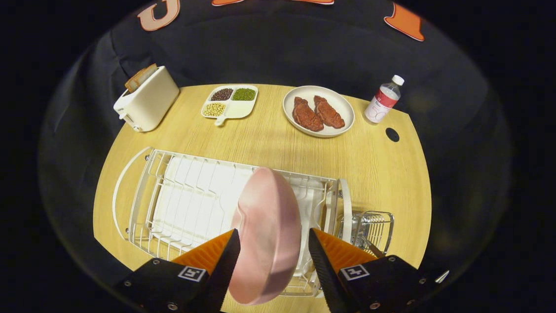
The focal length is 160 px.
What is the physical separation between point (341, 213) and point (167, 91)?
2.085 feet

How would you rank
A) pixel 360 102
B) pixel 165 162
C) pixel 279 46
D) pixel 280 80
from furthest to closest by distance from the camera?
pixel 280 80, pixel 360 102, pixel 279 46, pixel 165 162

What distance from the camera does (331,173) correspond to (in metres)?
0.34

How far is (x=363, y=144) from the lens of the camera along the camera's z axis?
1.234ft

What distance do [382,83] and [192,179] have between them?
2.109ft

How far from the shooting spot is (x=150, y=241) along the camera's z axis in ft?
0.80

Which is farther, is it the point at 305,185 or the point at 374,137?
the point at 374,137

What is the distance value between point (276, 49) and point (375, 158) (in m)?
0.46

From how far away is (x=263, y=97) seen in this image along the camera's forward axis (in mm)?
450

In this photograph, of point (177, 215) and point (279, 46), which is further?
point (279, 46)

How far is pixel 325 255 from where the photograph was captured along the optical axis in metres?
0.09

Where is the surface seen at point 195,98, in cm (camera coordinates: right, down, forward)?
(-27.3, -22.5, 45.8)

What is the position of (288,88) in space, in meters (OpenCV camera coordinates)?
(0.036, -0.251, 0.473)

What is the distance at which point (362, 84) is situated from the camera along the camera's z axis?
1.440 ft

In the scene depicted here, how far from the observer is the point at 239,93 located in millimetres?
442

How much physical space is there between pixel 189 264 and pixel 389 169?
0.44 metres

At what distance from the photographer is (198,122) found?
1.348 feet

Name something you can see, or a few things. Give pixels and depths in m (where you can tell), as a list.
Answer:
- small bottle (385,101): 0.319 m
- table (268,140): 0.382 m
- white toaster (147,103): 0.322 m
- pink plate (268,235)
- white wire rack (169,205)
- small wire basket (372,229)
